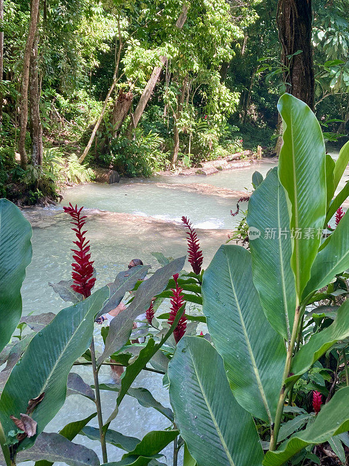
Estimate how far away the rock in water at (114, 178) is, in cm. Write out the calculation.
Edges: (112, 170), (112, 184)
True size ≈ 34.4 cm
Size in pixels = 184 - 170 = 14 px
Focal length ≈ 400 px
Depth = focal length * true size / size in pixels = 400 * 34.4 / 14 = 982.9 cm
